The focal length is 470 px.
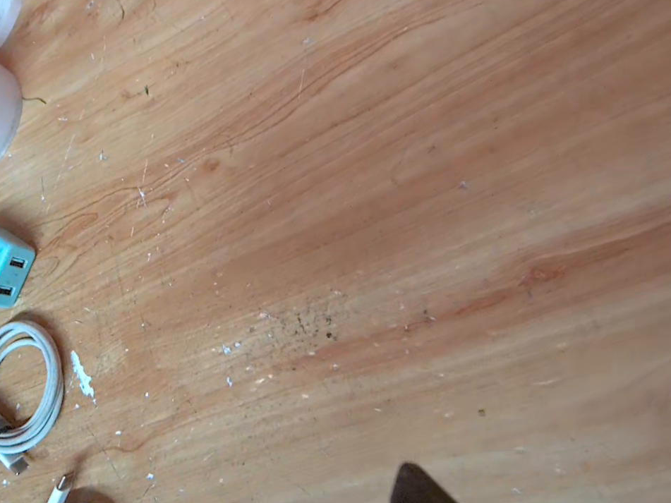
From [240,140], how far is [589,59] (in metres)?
0.161

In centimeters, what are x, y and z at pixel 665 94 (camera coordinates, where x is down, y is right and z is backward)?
(-6.0, 12.5, -23.6)

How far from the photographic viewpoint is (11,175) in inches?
11.45

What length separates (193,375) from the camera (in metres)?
0.241

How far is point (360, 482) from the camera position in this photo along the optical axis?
0.724 feet

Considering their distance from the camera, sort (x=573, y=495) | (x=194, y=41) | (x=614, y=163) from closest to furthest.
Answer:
(x=573, y=495)
(x=614, y=163)
(x=194, y=41)

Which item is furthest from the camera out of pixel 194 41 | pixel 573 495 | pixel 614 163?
pixel 194 41

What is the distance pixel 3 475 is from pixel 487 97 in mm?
325

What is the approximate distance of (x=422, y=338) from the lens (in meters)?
0.230

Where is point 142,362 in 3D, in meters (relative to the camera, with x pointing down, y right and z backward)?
(0.058, -0.106, -0.247)

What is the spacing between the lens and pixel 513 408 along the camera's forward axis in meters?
0.220

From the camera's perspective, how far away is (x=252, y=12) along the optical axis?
0.281m

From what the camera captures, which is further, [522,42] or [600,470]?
[522,42]

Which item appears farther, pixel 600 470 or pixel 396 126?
pixel 396 126

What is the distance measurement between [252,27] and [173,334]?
177mm

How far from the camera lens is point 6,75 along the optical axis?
29.4 cm

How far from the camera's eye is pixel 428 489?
95 mm

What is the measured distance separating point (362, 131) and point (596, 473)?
0.519 ft

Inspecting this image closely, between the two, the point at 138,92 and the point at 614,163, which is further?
the point at 138,92

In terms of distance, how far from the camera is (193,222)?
0.259m

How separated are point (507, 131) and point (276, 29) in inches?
5.23

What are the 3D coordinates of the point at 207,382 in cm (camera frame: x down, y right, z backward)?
(6.3, -6.6, -23.9)

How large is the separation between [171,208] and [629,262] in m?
0.208
